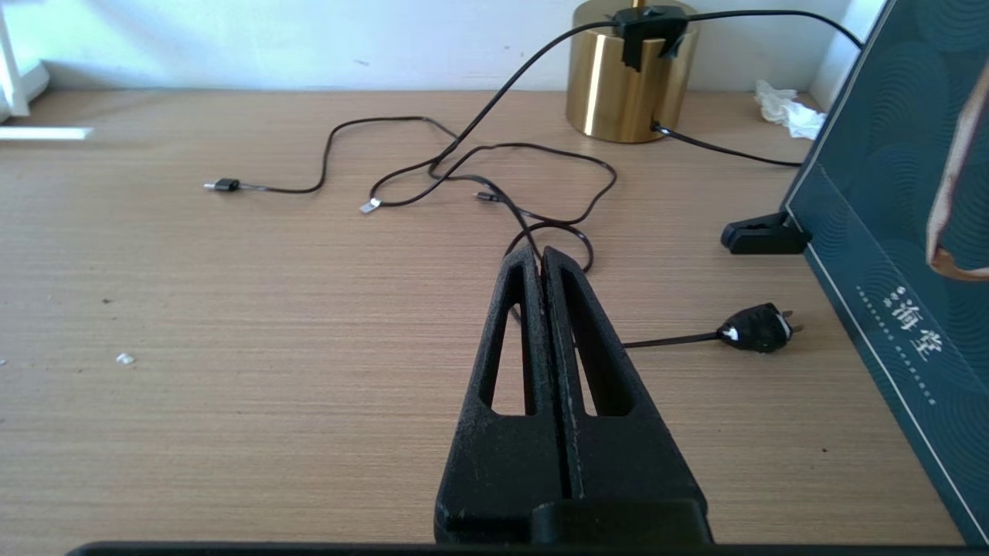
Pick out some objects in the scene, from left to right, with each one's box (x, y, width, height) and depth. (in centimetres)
- gold metal lamp base: [566, 0, 132, 143]; 48.0 cm
- black plastic clip: [613, 5, 75, 67]; 42.2 cm
- black power plug: [718, 303, 85, 50]; 34.2 cm
- black plastic clip: [721, 212, 91, 42]; 39.8 cm
- crumpled white tissue: [754, 80, 71, 60]; 52.5 cm
- dark teal box: [783, 0, 206, 544]; 31.6 cm

